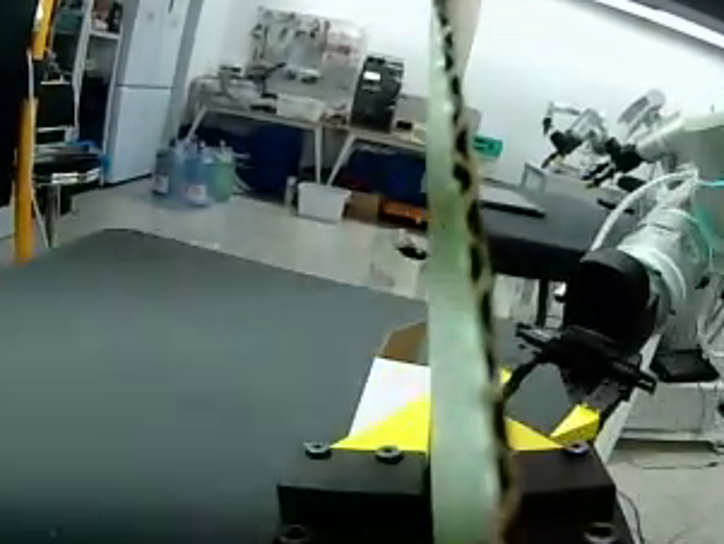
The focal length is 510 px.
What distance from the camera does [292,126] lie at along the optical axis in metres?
4.363

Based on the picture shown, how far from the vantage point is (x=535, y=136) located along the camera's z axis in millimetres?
4302

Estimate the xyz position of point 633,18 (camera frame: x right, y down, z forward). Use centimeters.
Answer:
(257.0, -244.5, 394.8)

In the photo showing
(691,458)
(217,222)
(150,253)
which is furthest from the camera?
(217,222)

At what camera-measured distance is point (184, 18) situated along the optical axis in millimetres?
4046

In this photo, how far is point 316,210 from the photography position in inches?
163.15

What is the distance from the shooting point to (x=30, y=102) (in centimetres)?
82.6

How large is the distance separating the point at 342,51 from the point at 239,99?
1.060 metres

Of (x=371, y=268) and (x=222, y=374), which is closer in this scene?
(x=222, y=374)

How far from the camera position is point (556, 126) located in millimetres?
4193

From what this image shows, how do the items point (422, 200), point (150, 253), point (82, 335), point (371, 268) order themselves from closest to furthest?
1. point (82, 335)
2. point (150, 253)
3. point (371, 268)
4. point (422, 200)

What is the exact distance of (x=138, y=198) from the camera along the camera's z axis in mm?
3658

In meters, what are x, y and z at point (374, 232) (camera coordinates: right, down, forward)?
(0.094, -0.313, 4.013)

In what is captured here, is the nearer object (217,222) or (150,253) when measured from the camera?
(150,253)

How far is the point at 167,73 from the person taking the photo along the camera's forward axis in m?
4.103

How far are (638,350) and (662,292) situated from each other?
6.3cm

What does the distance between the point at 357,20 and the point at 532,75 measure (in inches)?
68.22

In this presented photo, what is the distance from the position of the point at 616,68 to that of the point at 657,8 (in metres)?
0.787

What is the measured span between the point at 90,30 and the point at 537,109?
3.839 meters

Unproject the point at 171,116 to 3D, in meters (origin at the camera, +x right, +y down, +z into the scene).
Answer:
(-1.817, -1.380, 4.367)

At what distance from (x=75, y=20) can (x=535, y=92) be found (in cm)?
393.3

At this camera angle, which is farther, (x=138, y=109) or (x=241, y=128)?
(x=241, y=128)

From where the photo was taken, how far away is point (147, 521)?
0.270m
